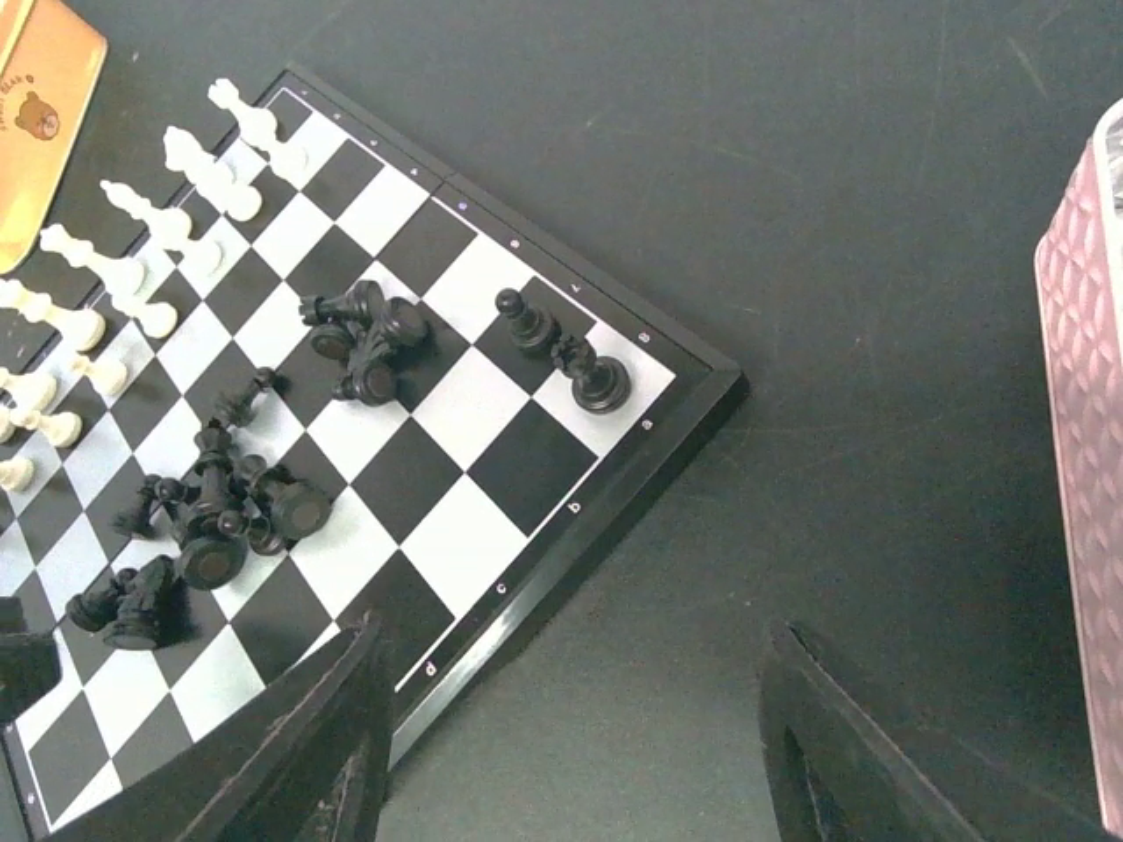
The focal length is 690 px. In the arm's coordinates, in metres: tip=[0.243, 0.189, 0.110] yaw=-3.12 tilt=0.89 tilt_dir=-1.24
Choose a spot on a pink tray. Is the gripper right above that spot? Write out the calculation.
Pink tray: pixel (1078, 262)
Going straight down, the gripper lands at: (708, 678)
Offset right in the picture ≈ 0.097 m
Offset up in the picture ≈ 0.086 m
Picture right, in the arm's axes = (cos(yaw), sin(yaw)) = (cos(-3.12), sin(-3.12)) = (-1.000, -0.022)
Picture up, in the arm's axes = (-sin(yaw), cos(yaw)) = (0.022, -1.000)
Move = offset right × picture right + offset up × picture up = 0.097 × (-1.000, -0.022) + 0.086 × (0.022, -1.000) = (-0.095, -0.088) m
New position = tip + move = (0.243, 0.189) + (-0.095, -0.088) = (0.148, 0.101) m
Distance to move = √((-0.095)² + (-0.088)²) = 0.129 m
Lined up (within 0.02 m)? 0.129 ≥ 0.02, so no
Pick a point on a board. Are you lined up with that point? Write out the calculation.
Board: pixel (478, 486)
Going straight down, the gripper lands at: (708, 678)
Offset right in the picture ≈ -0.064 m
Offset up in the picture ≈ 0.056 m
Picture right, in the arm's axes = (cos(yaw), sin(yaw)) = (cos(-3.12), sin(-3.12)) = (-1.000, -0.022)
Picture up, in the arm's axes = (-sin(yaw), cos(yaw)) = (0.022, -1.000)
Move = offset right × picture right + offset up × picture up = -0.064 × (-1.000, -0.022) + 0.056 × (0.022, -1.000) = (0.065, -0.055) m
New position = tip + move = (0.243, 0.189) + (0.065, -0.055) = (0.308, 0.134) m
Distance to move = √(0.065² + (-0.055)²) = 0.085 m
Lined up (within 0.02 m)? 0.085 ≥ 0.02, so no
